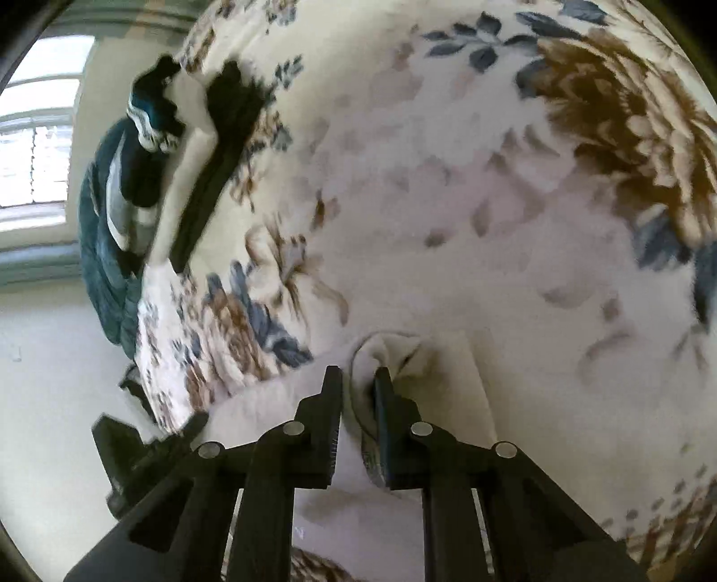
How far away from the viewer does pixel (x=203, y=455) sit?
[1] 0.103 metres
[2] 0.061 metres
2
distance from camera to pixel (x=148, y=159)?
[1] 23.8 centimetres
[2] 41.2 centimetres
1
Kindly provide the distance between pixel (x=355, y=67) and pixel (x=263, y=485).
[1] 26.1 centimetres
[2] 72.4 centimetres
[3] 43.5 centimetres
1
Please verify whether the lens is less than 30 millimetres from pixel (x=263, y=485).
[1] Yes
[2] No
2
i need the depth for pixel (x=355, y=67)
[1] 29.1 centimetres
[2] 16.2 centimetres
2
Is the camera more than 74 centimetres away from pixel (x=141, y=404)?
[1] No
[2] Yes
2
